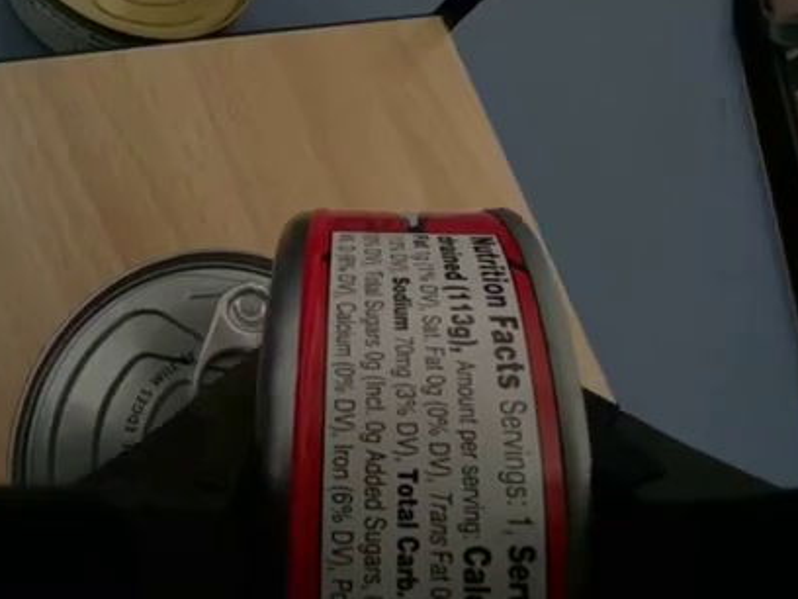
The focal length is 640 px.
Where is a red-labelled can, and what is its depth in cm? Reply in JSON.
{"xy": [425, 435], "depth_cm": 6.6}
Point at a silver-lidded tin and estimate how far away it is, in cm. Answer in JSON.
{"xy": [126, 357], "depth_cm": 12.7}
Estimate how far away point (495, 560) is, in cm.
6.2
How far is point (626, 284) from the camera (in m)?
0.317
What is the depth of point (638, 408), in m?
0.296
